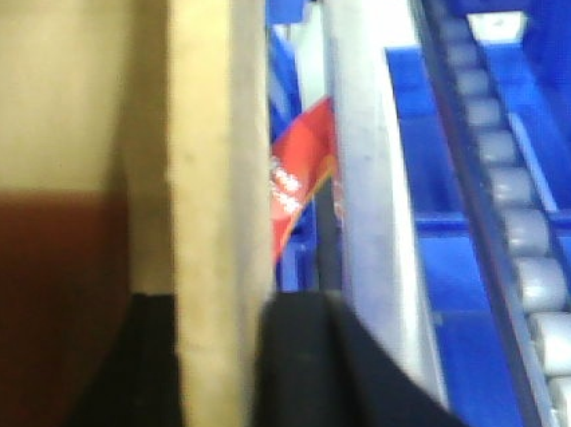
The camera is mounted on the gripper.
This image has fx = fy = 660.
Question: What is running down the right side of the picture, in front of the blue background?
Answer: a row of grey rollers

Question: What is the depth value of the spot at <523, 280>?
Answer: ~39.5 cm

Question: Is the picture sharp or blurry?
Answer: blurry, especially up close

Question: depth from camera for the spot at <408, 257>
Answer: ~36.9 cm

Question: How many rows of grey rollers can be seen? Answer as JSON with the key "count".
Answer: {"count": 1}

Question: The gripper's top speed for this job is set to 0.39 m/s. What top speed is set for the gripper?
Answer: 0.39 m/s

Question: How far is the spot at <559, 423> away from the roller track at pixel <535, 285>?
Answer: ~7.7 cm

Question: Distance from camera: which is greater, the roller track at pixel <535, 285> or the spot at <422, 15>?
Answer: the spot at <422, 15>

